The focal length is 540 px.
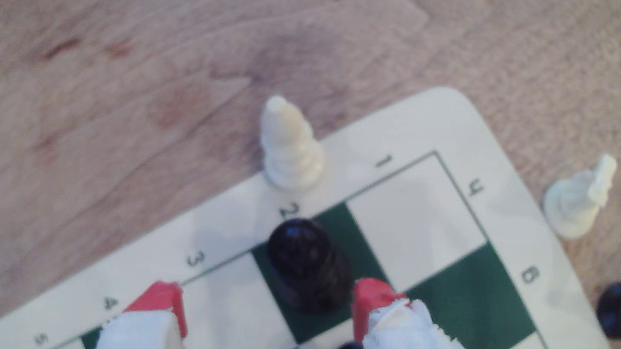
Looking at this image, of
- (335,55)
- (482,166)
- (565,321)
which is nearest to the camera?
(565,321)

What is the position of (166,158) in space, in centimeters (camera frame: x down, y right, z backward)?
(-0.6, -5.5, -19.8)

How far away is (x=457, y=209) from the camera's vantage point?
0.180 m

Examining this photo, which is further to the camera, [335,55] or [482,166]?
[335,55]

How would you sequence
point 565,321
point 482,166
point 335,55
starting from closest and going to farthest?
1. point 565,321
2. point 482,166
3. point 335,55

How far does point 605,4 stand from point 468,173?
0.402 ft

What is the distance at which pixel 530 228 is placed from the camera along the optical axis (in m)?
0.174

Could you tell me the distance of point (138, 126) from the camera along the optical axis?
8.07 inches

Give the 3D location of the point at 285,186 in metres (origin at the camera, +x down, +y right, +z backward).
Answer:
(0.004, -0.009, -0.185)

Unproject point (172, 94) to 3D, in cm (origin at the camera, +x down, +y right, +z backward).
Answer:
(-3.3, -5.6, -20.8)

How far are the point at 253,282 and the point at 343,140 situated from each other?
0.199 ft

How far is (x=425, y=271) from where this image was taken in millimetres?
173

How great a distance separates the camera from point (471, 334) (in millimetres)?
164

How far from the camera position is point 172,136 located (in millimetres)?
201

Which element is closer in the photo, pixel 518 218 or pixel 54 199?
pixel 518 218

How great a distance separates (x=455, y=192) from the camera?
0.182m

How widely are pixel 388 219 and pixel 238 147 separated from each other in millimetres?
61

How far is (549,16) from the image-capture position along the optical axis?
20.6 centimetres

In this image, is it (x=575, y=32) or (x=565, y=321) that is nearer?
(x=565, y=321)

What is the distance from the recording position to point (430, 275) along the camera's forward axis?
0.173 meters

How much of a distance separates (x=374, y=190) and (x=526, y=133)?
64 millimetres

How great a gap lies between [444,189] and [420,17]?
0.077 meters

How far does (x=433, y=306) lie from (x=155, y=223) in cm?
10.3
